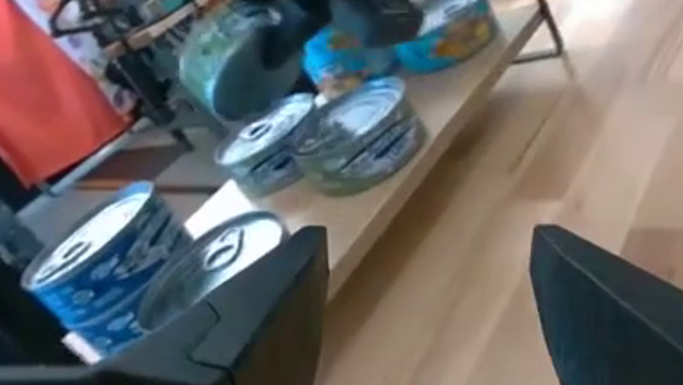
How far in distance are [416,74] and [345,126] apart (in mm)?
130

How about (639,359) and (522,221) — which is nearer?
(639,359)

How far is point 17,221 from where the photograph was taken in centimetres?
284.9

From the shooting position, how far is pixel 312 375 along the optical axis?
95mm

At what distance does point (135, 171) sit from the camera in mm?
4386

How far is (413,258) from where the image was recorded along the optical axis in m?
0.354

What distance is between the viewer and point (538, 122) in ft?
1.319

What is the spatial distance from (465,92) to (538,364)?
20.5cm

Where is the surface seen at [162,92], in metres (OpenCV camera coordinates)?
(-1.240, -0.704, 4.107)

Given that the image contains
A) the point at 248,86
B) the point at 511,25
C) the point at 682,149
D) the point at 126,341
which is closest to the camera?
the point at 682,149

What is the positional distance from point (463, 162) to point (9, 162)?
4950 mm

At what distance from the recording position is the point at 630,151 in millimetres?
324

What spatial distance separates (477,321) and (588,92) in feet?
0.673

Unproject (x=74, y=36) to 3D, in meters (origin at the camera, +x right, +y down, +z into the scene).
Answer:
(-2.079, -1.224, 4.611)

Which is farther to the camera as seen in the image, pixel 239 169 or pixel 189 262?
pixel 239 169

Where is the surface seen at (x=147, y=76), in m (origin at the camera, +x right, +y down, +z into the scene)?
(-1.318, -0.803, 4.037)

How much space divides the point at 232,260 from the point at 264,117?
18.9cm

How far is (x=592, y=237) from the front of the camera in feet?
0.948

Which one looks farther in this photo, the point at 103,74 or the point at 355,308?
the point at 103,74

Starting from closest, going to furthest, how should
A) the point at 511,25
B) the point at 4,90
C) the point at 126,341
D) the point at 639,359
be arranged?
the point at 639,359 < the point at 126,341 < the point at 511,25 < the point at 4,90

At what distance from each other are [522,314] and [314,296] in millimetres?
210

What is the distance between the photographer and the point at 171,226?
346 mm

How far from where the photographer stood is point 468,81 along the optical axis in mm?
405
